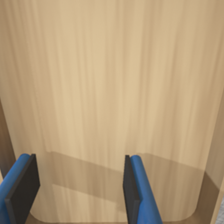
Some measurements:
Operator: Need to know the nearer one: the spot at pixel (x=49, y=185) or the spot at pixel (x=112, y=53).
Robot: spot at pixel (x=112, y=53)
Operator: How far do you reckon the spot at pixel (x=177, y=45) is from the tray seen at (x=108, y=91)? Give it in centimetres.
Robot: 4
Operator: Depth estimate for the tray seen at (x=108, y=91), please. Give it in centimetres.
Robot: 9
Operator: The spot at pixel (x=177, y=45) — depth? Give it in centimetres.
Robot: 8
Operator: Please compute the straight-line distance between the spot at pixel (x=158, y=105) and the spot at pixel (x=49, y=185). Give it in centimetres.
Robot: 8
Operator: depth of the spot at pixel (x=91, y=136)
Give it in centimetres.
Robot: 10
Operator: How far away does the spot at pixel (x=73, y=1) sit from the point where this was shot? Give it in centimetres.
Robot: 7
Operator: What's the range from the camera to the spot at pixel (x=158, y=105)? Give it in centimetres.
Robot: 9
